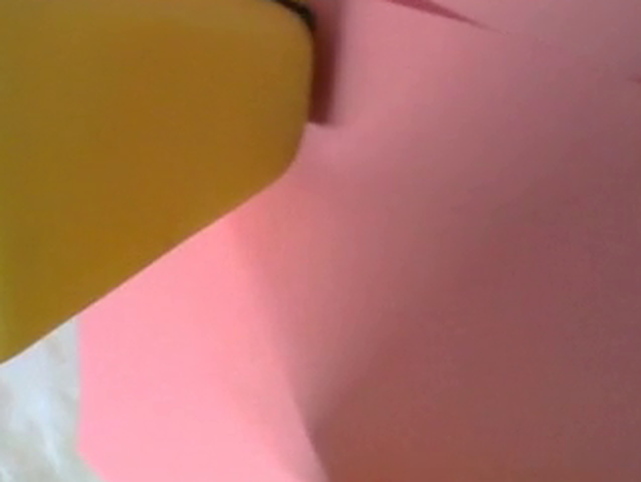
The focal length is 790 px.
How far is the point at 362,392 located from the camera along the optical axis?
8.8 centimetres

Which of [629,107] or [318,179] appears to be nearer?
[629,107]

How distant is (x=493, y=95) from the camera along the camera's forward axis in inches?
2.64

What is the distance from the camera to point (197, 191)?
72mm

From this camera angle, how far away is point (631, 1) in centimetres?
5.8

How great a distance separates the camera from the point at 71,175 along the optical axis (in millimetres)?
60

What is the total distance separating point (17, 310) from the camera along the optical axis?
6.3 cm

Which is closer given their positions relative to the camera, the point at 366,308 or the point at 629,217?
the point at 629,217

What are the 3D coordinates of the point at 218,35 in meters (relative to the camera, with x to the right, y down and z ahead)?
(-0.008, -0.017, 0.065)

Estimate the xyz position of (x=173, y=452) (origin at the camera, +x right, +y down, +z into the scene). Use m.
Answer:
(-0.023, 0.032, 0.120)

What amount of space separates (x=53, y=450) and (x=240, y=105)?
0.366 ft

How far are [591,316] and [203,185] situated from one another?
0.036 m

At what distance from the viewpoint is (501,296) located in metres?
0.072

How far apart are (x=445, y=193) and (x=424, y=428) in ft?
0.085

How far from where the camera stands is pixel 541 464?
0.075 m
